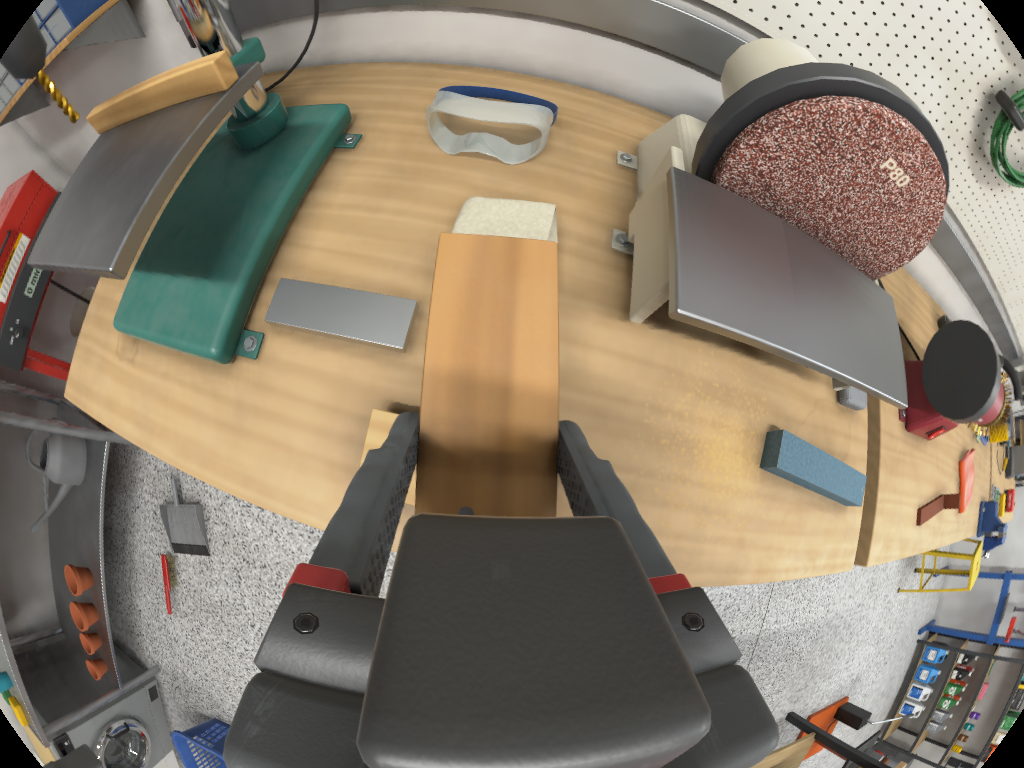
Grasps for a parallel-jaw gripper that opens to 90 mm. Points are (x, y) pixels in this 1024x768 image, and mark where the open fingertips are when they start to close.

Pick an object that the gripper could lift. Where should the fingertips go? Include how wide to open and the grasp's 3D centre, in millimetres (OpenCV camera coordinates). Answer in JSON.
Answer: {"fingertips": [[817, 505], [828, 449]], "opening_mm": 79, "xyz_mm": [417, 125, 353]}

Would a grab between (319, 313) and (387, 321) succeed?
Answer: No

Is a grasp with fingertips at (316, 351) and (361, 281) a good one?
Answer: Yes

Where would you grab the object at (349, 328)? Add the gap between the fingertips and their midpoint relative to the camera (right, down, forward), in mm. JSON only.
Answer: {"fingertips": [[327, 348], [350, 283]], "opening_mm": 72, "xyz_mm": [-173, -69, 334]}

